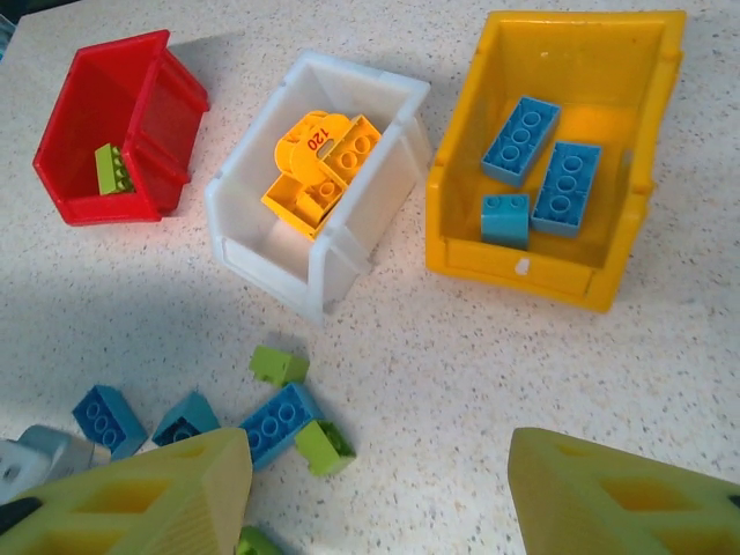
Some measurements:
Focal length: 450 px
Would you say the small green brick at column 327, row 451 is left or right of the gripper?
Left
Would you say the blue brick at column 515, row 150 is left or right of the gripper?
Right
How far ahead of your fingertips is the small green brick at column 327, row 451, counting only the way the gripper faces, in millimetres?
146mm
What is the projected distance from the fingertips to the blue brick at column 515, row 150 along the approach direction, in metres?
0.271m
